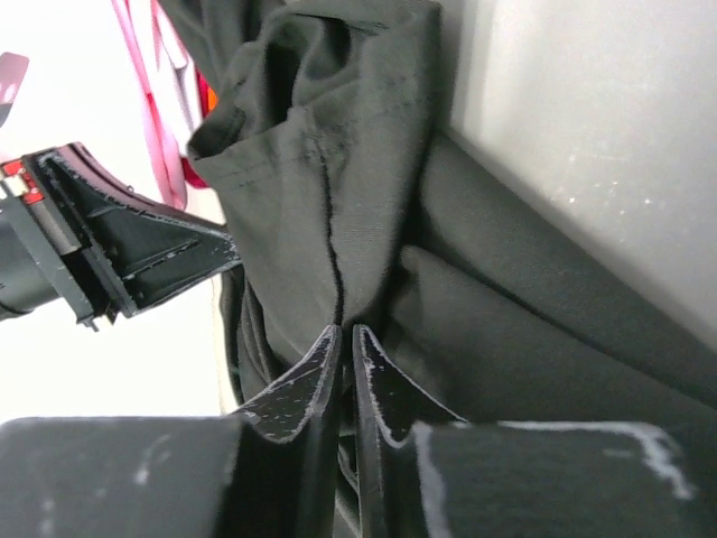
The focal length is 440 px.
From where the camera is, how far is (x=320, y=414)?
77 millimetres

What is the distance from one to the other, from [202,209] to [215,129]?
7.47 inches

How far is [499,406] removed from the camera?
10.5 cm

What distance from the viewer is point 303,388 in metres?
0.089

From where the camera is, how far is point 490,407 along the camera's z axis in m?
0.107

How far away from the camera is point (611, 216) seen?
82mm

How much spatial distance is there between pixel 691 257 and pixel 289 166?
0.125 metres

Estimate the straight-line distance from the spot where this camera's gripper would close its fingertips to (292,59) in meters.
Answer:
0.102

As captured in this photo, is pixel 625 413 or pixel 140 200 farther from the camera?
pixel 140 200

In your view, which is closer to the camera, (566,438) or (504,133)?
(566,438)

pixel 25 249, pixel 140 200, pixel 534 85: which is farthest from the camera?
pixel 140 200

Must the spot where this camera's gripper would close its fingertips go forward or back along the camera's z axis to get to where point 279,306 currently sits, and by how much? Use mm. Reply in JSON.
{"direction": "forward", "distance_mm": 40}

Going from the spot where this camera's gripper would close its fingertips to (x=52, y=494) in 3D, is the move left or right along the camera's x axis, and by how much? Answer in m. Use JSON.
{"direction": "left", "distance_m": 0.017}

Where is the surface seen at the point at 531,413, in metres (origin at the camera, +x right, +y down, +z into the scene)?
(0.039, 0.031, 0.097)

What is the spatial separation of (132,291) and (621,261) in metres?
0.251

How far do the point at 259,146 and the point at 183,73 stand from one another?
0.422 ft

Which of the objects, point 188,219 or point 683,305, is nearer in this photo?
point 683,305

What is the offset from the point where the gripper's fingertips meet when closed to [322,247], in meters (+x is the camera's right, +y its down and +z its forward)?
(-0.009, -0.029, 0.005)

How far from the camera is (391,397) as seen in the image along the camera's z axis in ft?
0.278

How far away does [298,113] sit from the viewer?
149mm

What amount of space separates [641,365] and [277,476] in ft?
0.229

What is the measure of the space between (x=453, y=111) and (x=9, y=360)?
739 mm

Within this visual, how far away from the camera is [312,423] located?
0.226 ft

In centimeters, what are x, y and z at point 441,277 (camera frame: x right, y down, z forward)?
(2.2, 0.1, 11.5)

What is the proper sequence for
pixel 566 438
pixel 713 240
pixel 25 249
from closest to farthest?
pixel 566 438
pixel 713 240
pixel 25 249

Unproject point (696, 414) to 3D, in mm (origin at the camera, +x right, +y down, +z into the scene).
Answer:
(55, 23, 71)

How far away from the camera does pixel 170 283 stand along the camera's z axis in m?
0.268
